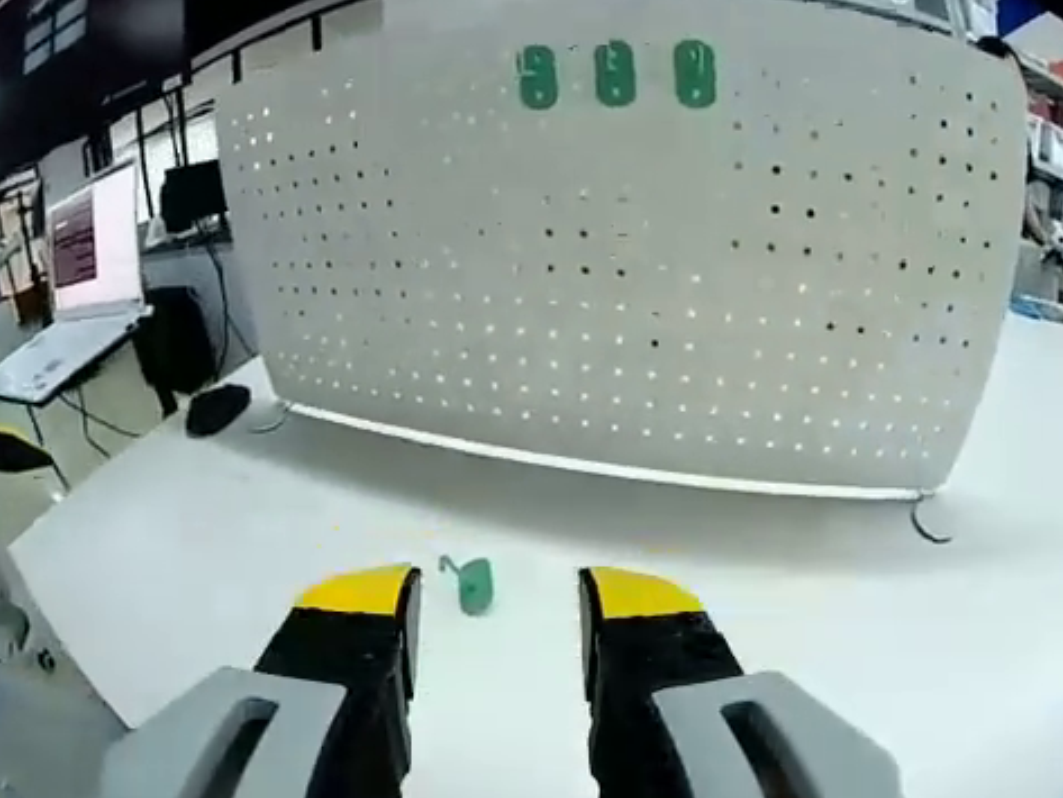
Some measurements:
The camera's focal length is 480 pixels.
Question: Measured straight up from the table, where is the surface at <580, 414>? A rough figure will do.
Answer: 6cm

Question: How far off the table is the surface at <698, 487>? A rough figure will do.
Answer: 0cm

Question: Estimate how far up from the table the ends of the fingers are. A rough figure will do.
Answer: 17cm

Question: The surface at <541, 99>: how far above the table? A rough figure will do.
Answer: 30cm

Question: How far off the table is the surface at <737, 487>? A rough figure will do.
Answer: 0cm

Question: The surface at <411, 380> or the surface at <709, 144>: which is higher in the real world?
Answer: The surface at <709, 144>

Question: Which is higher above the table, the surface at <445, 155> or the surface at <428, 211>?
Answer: The surface at <445, 155>

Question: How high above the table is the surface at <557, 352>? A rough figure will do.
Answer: 11cm

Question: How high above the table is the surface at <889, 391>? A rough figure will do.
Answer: 11cm

